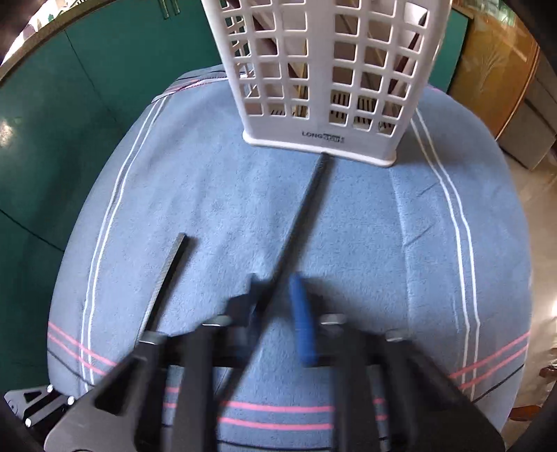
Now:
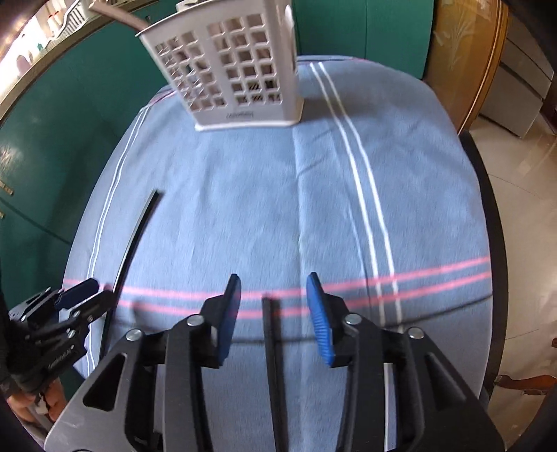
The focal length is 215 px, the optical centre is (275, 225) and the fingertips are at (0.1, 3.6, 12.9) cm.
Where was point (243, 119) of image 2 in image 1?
[325, 143]
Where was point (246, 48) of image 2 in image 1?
[383, 46]
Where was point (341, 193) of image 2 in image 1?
[447, 276]
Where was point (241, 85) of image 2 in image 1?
[346, 97]
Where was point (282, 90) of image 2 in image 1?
[401, 120]
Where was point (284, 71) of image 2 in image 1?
[415, 97]
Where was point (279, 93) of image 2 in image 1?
[395, 123]
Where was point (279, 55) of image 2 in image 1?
[422, 74]
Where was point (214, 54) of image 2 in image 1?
[327, 37]
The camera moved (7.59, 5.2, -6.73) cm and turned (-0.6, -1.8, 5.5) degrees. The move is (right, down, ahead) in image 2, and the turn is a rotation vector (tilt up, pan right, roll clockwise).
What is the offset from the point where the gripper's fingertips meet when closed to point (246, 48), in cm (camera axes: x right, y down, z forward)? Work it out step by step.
Same point in image 1: (383, 46)
Lens distortion: too large to triangulate
Estimated depth ≈ 13.7 cm
Right of the camera ≈ -2.5 cm
Down from the camera ≈ -15.4 cm
From the fingertips = (right, down, depth) - fingertips = (-2.5, -15.4, 13.7) - (0.1, 3.6, 12.9) = (-2.6, -19.0, 0.8) cm
Is that point where the fingertips would close? no
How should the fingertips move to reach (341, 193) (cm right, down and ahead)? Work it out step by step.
Same point in image 1: (447, 276)
Lens distortion: too large to triangulate
Estimated depth ≈ 18.0 cm
Right of the camera ≈ 5.7 cm
Down from the camera ≈ -2.8 cm
From the fingertips = (right, down, depth) - fingertips = (5.7, -2.8, 18.0) - (0.1, 3.6, 12.9) = (5.6, -6.4, 5.1) cm
Is that point where the fingertips would close? no
